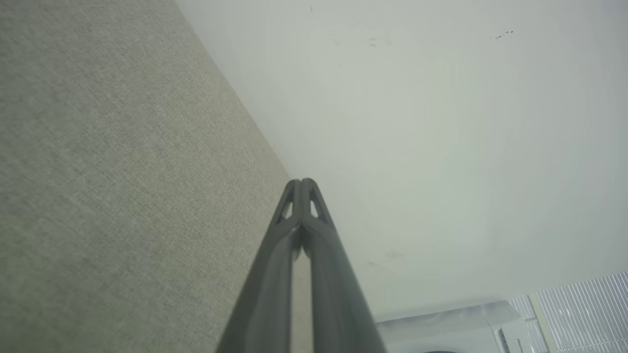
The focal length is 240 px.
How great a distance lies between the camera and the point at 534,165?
676mm

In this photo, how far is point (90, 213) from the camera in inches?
5.46

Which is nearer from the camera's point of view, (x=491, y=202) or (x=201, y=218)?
(x=201, y=218)

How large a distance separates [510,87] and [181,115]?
2.245ft

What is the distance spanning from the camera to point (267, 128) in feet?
2.051

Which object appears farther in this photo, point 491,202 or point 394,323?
point 394,323

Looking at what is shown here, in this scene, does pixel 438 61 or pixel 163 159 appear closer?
pixel 163 159

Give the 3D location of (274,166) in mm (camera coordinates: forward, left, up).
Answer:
(398, 66, 2)

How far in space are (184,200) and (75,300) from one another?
0.096 metres

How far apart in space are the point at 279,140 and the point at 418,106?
0.356m

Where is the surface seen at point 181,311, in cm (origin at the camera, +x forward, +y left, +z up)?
(17.1, 9.7, -10.4)

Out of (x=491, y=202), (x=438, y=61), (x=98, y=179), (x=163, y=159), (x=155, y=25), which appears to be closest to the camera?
(x=98, y=179)

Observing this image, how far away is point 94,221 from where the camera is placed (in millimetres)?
140

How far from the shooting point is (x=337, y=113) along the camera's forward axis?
59.9cm

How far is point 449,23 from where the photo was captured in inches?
19.08

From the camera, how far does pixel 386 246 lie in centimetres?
87.7

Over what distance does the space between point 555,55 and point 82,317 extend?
2.738ft

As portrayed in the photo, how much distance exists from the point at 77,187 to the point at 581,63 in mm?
879

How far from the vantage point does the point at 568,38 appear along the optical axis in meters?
0.492

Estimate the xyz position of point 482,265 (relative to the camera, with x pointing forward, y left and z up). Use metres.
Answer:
(0.937, -0.665, -0.390)

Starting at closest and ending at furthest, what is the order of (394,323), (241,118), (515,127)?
1. (241,118)
2. (515,127)
3. (394,323)

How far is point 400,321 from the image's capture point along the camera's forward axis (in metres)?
1.204

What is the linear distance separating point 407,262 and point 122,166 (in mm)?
981
